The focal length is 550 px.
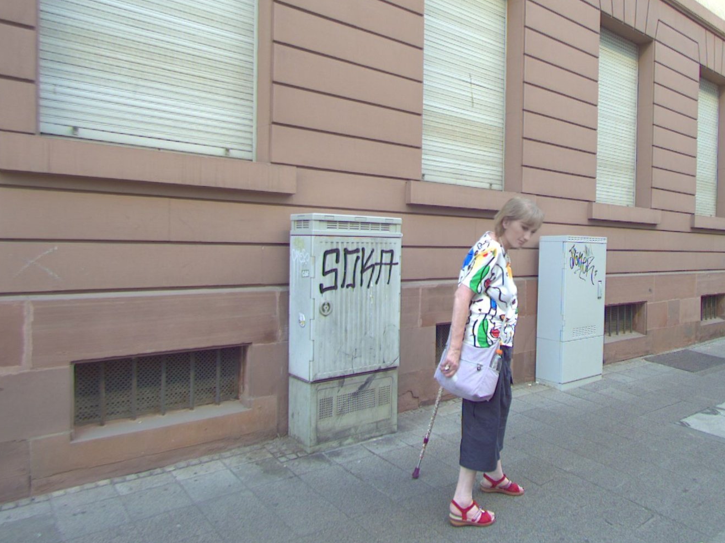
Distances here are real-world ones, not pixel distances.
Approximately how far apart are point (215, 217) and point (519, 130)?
3.25 m

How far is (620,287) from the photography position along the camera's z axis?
6371 mm

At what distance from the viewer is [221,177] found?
357 cm

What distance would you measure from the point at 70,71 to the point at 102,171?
674 millimetres

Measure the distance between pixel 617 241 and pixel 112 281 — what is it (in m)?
5.50

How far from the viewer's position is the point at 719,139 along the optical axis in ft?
27.8

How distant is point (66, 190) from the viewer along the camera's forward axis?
10.3 ft

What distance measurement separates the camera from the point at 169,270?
3.47 metres

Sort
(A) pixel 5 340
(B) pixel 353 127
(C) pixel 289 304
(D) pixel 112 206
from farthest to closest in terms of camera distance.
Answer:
(B) pixel 353 127 → (C) pixel 289 304 → (D) pixel 112 206 → (A) pixel 5 340

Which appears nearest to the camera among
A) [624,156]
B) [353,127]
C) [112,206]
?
[112,206]

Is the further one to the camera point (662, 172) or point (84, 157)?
point (662, 172)

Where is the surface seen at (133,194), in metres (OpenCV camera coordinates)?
(-1.34, -0.44, 3.35)

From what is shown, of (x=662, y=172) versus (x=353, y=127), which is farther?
(x=662, y=172)

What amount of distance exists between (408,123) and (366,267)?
1384 mm

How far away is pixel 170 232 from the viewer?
136 inches

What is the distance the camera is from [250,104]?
397 centimetres

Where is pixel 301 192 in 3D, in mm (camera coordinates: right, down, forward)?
(-429, -548, 3952)

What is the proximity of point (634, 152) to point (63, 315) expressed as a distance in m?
6.75

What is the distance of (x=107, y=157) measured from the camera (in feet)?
10.5

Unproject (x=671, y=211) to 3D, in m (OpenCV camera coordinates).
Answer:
(4.25, -0.79, 7.14)

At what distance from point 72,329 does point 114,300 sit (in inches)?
9.8

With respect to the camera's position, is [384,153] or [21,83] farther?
[384,153]

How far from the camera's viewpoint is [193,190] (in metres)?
3.53
